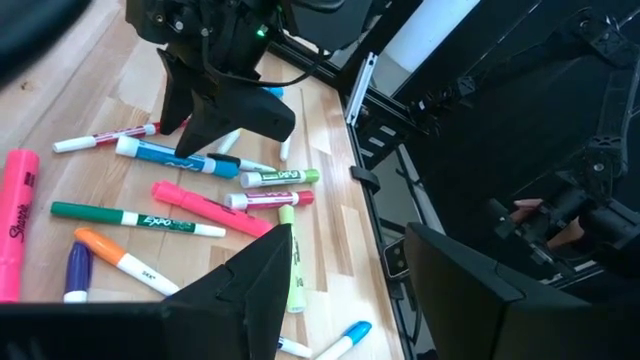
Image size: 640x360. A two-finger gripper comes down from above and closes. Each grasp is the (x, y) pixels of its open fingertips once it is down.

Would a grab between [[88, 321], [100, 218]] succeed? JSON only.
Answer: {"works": false, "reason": "blocked"}

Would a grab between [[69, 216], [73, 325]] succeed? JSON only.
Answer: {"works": false, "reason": "blocked"}

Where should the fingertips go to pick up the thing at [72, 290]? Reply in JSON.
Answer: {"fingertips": [[76, 322], [126, 238]]}

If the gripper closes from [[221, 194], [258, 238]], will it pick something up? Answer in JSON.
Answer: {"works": true}

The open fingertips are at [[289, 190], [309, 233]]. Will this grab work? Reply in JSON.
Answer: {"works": false, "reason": "off_balance"}

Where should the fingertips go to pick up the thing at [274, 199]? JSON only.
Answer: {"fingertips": [[232, 187], [268, 241]]}

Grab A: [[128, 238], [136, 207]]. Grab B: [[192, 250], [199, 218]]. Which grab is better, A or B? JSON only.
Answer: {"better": "A", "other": "off_balance"}

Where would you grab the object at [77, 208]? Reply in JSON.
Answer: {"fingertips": [[145, 240], [149, 209]]}

